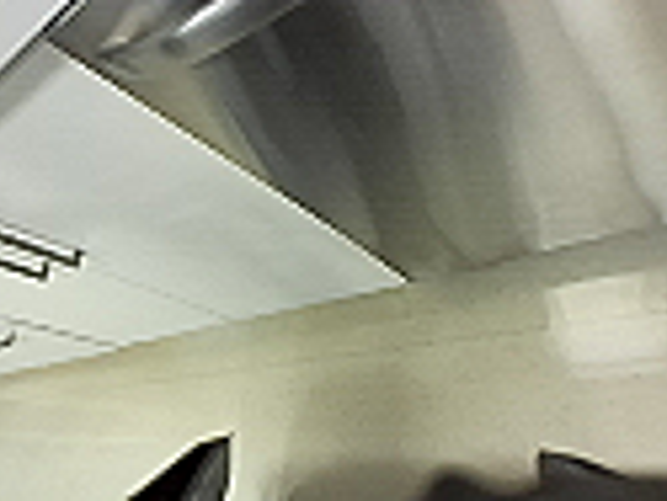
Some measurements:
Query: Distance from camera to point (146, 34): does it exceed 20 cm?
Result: yes
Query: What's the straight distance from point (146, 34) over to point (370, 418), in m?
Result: 0.845 m
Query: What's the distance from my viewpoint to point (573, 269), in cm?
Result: 87.9 cm
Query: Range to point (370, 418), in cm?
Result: 98.8 cm
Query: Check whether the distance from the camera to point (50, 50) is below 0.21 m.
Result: no
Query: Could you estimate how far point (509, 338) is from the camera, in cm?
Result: 89.7 cm
